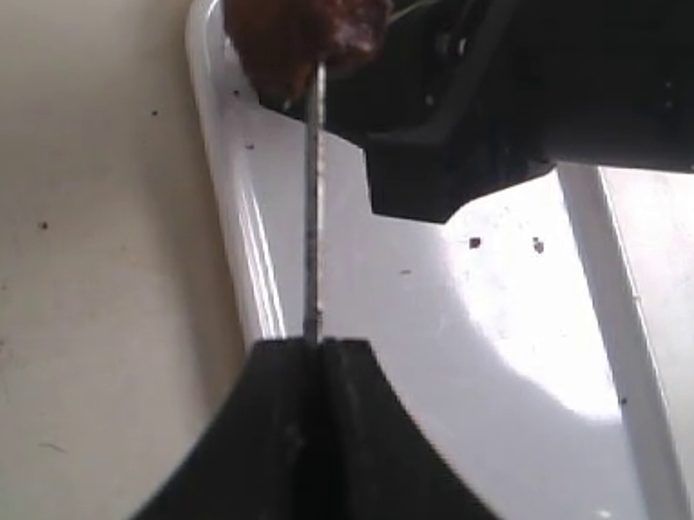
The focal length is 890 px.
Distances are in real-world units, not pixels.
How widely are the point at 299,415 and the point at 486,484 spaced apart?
0.257m

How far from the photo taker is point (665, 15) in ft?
0.684

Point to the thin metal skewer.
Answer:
[310, 209]

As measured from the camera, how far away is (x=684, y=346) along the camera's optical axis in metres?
0.434

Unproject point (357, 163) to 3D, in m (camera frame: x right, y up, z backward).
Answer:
(0.004, 0.035, -0.327)

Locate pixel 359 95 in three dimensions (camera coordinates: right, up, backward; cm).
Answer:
(0.4, 4.7, -25.1)

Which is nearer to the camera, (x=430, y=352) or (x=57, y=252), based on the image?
(x=57, y=252)

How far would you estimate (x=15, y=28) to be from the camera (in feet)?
0.841

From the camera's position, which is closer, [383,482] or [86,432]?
[383,482]

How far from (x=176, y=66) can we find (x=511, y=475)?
0.195 meters

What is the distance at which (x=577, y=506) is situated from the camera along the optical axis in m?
0.367

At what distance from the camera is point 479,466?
0.339m

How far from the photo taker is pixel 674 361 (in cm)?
42.8

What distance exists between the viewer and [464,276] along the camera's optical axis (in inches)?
13.81

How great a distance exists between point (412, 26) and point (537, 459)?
18.8 centimetres

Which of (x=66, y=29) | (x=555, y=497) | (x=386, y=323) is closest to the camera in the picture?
(x=66, y=29)

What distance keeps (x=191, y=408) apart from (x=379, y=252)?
92 mm

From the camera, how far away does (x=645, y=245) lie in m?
0.430
